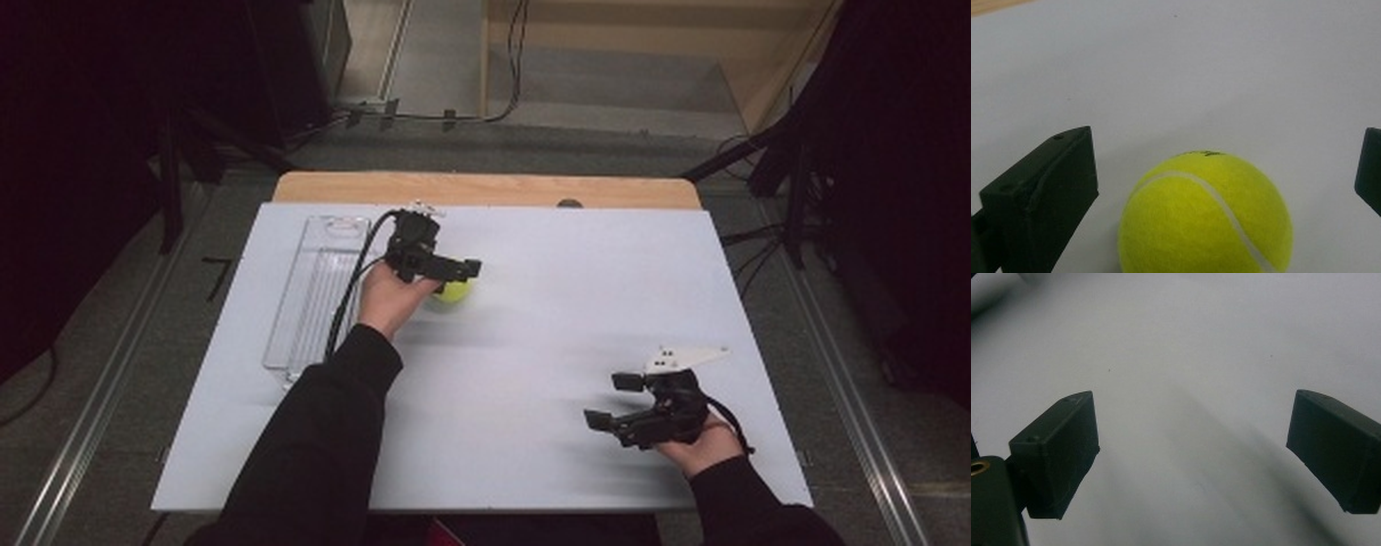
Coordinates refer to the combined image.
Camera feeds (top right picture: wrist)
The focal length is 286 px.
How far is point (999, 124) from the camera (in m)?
0.153
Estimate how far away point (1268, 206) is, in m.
0.097
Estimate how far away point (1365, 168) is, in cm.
9.4
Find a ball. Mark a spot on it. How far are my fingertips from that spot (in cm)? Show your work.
Where the fingertips would meet: pixel (1221, 140), depth ≈ 11.2 cm
Ball: pixel (1206, 225), depth ≈ 8.8 cm
Forward = object depth - fingertip depth = 8.8 - 11.2 = -2.4 cm
Right of the fingertips ≈ -0.6 cm
Down from the fingertips ≈ 2.6 cm
Total distance = √(forward² + right² + down²) = √((-2.4)² + (-0.6)² + 2.6²) = 3.6 cm
